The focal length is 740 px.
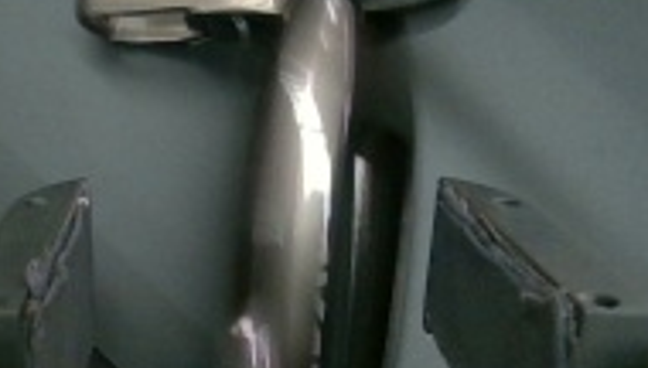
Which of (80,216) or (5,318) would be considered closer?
(5,318)

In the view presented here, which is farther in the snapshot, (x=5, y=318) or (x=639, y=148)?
(x=639, y=148)

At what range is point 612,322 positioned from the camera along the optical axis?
0.235ft

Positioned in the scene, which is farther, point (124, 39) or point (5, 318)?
point (124, 39)

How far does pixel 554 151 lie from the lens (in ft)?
0.535

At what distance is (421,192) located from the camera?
0.514 ft

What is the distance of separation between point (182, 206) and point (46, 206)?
0.061 metres

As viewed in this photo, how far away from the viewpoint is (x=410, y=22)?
0.162 metres

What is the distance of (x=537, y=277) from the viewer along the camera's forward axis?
7.8 cm

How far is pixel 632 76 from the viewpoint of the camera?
168 mm

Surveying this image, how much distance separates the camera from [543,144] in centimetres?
16.3

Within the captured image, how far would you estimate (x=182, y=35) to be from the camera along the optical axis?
0.488 ft

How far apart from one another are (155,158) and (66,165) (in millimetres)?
18

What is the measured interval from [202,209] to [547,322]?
0.088 metres

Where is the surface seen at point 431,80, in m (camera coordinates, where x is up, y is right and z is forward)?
(0.022, 0.022, 0.161)

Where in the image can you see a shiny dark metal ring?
(315, 247)

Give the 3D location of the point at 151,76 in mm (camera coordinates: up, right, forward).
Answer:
(22, -36, 151)
